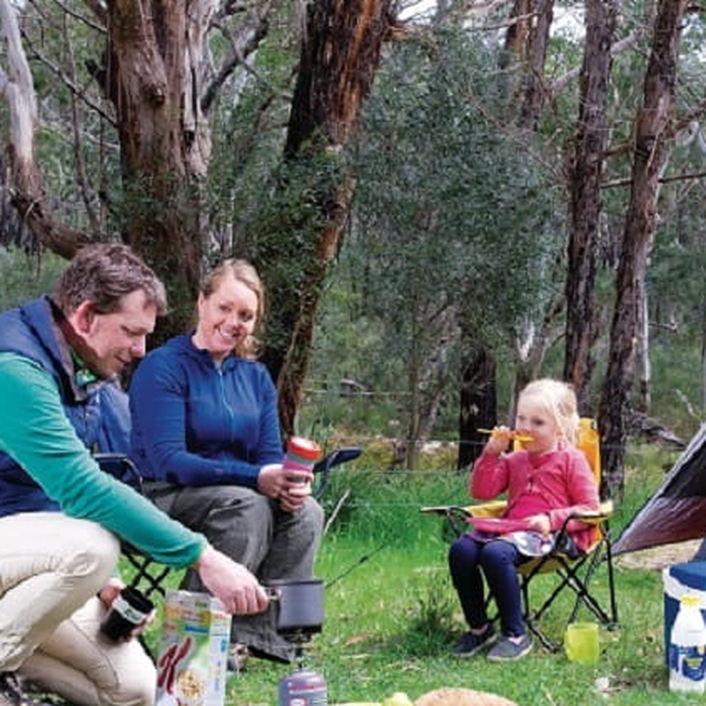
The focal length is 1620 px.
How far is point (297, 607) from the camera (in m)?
3.926
